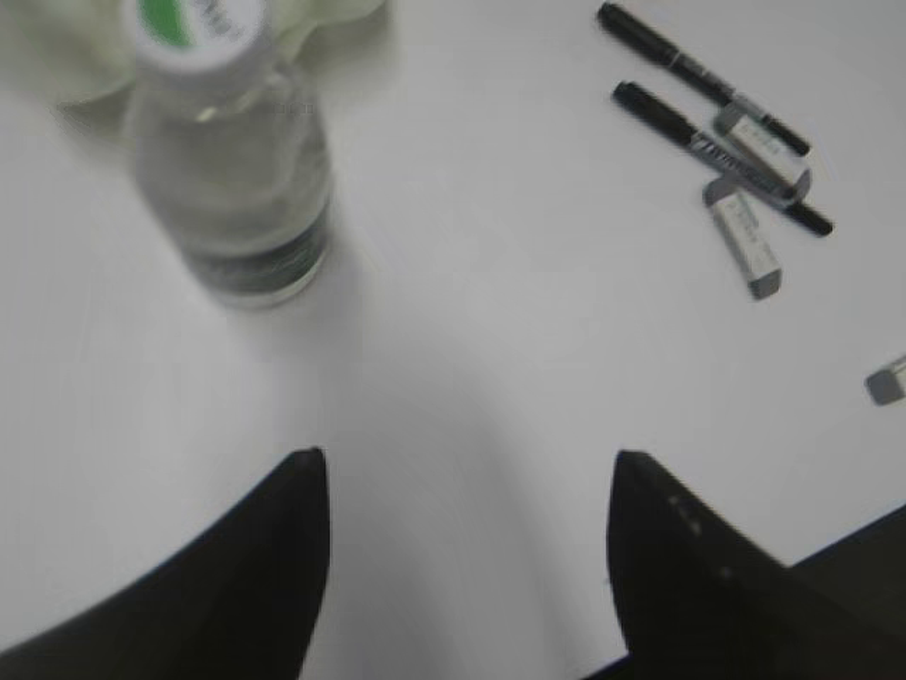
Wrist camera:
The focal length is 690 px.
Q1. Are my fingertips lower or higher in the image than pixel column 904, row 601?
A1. higher

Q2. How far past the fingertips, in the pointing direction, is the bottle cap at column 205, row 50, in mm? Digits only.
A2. 61

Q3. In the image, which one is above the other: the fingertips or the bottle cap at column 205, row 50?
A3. the bottle cap at column 205, row 50

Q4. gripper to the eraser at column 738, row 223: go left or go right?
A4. right

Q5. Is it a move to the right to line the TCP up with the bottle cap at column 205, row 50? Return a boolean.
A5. false

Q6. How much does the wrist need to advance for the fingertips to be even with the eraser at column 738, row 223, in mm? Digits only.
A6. 249

